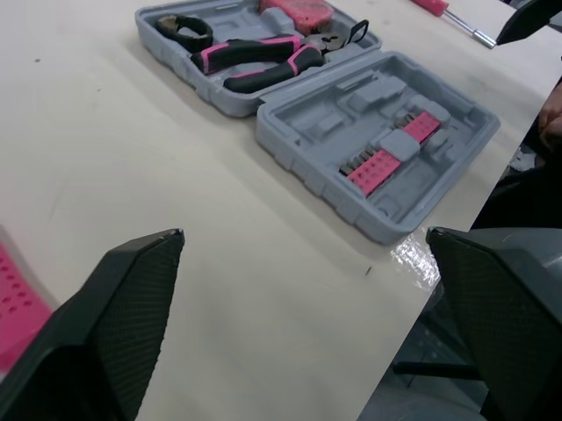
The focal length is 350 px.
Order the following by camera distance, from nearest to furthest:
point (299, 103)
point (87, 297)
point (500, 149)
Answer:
point (87, 297) < point (299, 103) < point (500, 149)

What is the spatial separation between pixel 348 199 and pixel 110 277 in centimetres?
14.8

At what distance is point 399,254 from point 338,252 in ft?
0.13

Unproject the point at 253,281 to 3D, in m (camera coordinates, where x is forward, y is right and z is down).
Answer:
(0.169, -0.013, 0.034)

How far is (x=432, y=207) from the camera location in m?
0.21

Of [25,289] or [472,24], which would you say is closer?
[25,289]

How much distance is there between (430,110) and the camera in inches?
10.97

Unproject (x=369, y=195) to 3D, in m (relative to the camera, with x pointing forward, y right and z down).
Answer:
(0.208, 0.054, -0.011)

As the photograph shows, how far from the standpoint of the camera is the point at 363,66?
29.1 cm

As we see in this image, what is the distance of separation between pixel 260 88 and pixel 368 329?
17.0 centimetres

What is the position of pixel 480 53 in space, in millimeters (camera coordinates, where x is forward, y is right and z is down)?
(451, 268, -215)

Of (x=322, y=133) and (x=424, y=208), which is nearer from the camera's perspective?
(x=424, y=208)

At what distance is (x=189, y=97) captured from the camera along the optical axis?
239 mm

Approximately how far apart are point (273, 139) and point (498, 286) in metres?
0.16

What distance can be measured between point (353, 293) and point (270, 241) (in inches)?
2.01

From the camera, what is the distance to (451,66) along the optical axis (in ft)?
1.30

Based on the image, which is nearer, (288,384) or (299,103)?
(288,384)

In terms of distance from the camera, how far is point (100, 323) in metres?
0.06

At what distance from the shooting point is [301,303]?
0.554ft

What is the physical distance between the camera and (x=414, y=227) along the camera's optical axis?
0.635ft

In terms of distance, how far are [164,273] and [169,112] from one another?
167 mm

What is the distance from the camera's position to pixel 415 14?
474 millimetres

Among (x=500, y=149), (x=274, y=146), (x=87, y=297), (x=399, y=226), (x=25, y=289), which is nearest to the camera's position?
(x=87, y=297)
